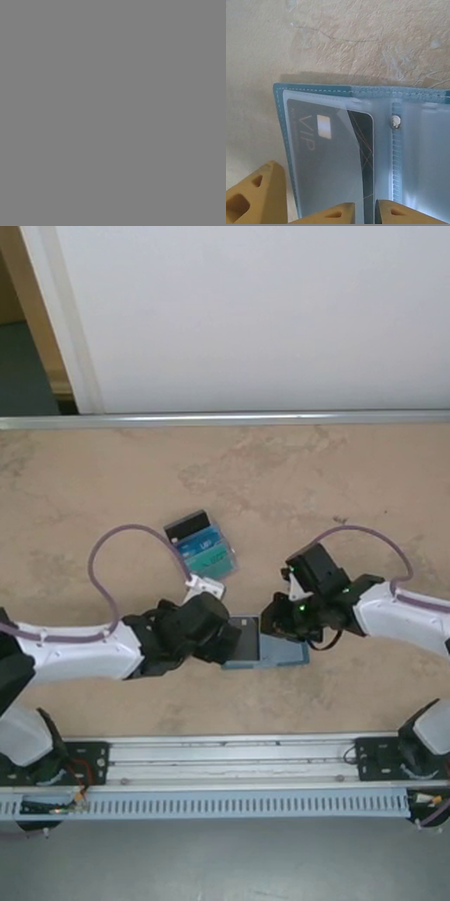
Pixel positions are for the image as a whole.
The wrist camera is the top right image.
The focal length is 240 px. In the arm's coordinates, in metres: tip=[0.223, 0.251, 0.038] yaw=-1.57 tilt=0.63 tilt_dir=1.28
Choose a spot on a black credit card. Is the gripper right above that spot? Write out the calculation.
Black credit card: at (324, 156)
Spot straight below the gripper: (398, 184)
Gap right in the image ≈ -0.045 m
Gap up in the image ≈ 0.003 m
Image right, in the arm's axes = (cos(yaw), sin(yaw)) = (cos(-1.57), sin(-1.57)) = (0.001, -1.000)
Image up, in the arm's axes = (-sin(yaw), cos(yaw)) = (1.000, 0.001)
Move = gap right × image right + gap up × image up = -0.045 × (0.001, -1.000) + 0.003 × (1.000, 0.001) = (0.003, 0.045) m
Target = tip + move = (0.223, 0.251) + (0.003, 0.045) = (0.226, 0.296) m
Distance to move = √(0.003² + 0.045²) = 0.045 m
Lined up (within 0.02 m)? 0.045 ≥ 0.02, so no
